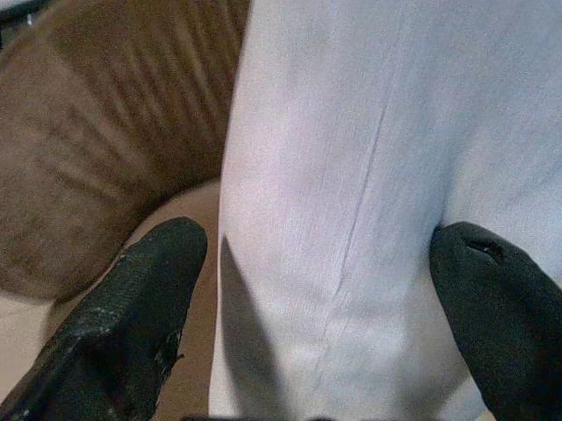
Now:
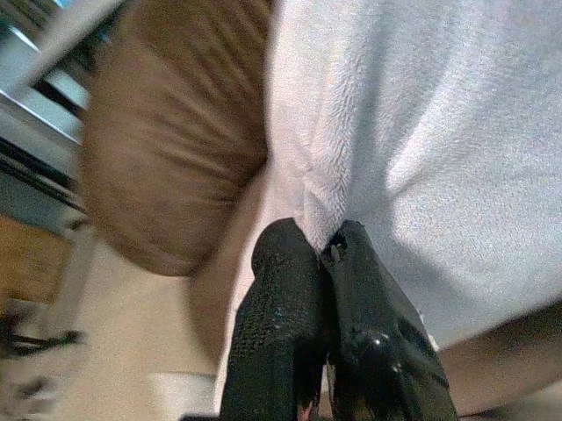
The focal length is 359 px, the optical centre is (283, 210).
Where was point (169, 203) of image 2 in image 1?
[47, 223]
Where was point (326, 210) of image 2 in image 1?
moved
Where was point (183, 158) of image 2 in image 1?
[74, 177]
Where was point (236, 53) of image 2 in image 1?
[156, 87]
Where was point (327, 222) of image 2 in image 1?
moved
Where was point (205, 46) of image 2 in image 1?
[125, 72]
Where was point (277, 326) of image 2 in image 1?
on the gripper
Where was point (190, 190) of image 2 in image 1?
[76, 213]
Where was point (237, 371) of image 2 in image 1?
on the gripper
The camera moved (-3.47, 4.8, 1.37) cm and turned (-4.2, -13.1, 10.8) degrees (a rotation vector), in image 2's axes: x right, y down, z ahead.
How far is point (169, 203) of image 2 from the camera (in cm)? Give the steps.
Match in image 1: (47, 223)
Lens distortion: small
With the camera's turn undone = (47, 223) rotated by (4.2, 13.1, -10.8) degrees = (154, 229)
Shift in y = 229 - 203 = 26 px
Pixels from centre = 229 - 210 = 19 px
Depth = (focal length × move down - pixels from centre × move ahead) / shift = (359 × 4.8 - 19 × 1.37) / 26 = (1723.2 - 26.03) / 26 = 1697.17 / 26 = 65.3 cm
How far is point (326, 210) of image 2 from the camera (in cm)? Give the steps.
Match in image 1: it moved, so can't triangulate
Depth by eye ≈ 7.8 cm
